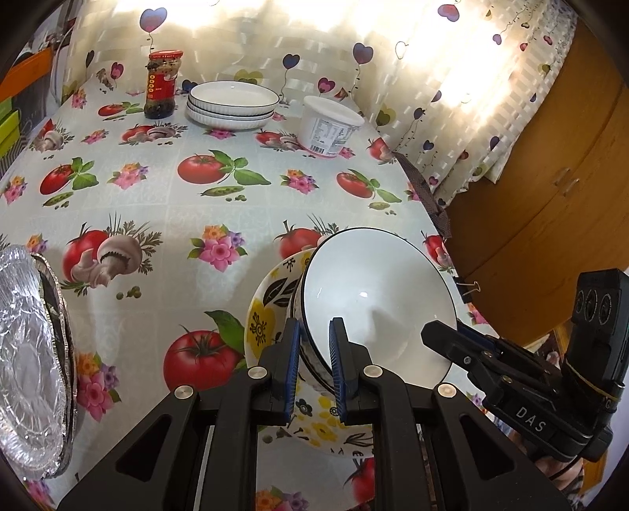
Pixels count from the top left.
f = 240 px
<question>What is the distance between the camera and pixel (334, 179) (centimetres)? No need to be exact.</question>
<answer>38 cm</answer>
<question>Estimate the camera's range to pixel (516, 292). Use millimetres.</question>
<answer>704 mm</answer>
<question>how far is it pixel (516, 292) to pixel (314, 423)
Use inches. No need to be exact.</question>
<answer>39 in</answer>
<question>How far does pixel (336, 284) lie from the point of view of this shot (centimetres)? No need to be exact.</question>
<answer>17 cm</answer>
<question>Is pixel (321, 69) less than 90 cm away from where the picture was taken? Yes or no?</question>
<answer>Yes</answer>
